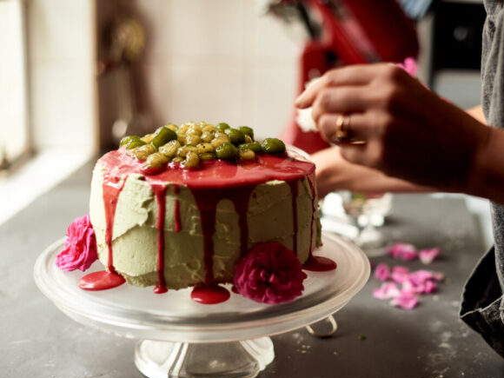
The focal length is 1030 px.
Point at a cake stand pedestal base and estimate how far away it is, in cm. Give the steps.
Location: (203, 361)
Edges: (134, 361), (273, 360)
Apparent span = sqrt((273 - 134)^2 + (361 - 360)^2) = 139 px
Actual span: about 13.0 cm
Depth = focal length * actual span / apparent span = 1030 * 13.0 / 139 = 96.3 cm
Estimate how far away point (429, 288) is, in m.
1.18
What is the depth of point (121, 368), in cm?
96.4
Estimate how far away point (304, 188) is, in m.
0.93
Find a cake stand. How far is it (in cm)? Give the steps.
Location: (201, 326)
Edges: (68, 315), (365, 281)
Apparent span = sqrt((365 - 68)^2 + (315 - 281)^2) = 299 px
Actual span: about 26.0 cm
Depth = focal length * actual span / apparent span = 1030 * 26.0 / 299 = 89.6 cm
